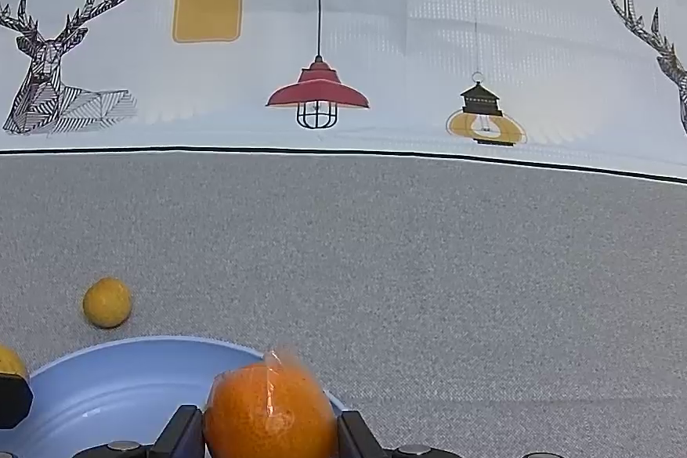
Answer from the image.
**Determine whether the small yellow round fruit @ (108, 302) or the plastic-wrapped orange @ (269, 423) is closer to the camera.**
plastic-wrapped orange

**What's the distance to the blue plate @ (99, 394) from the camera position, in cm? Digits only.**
27.3

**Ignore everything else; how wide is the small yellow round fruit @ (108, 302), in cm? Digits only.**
2.8

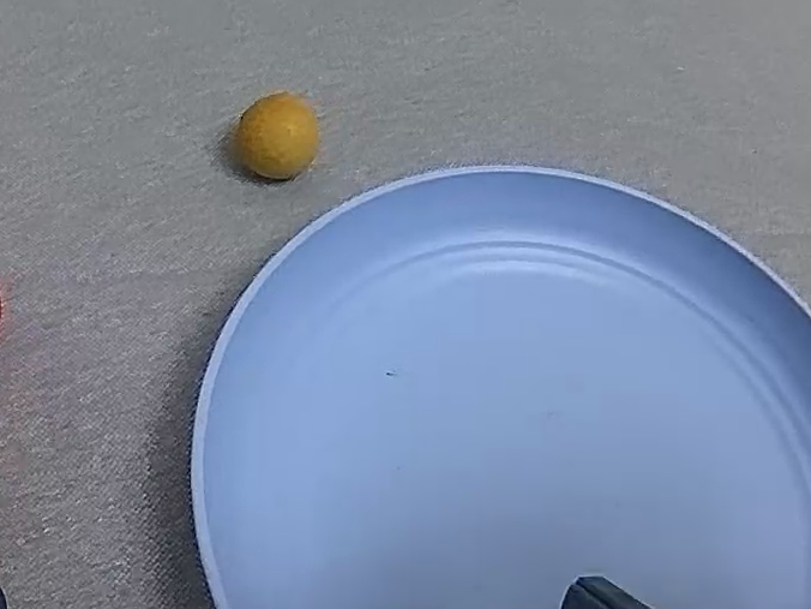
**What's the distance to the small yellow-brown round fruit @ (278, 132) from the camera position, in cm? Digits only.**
27.5

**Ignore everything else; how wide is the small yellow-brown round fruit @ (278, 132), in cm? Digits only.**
2.7

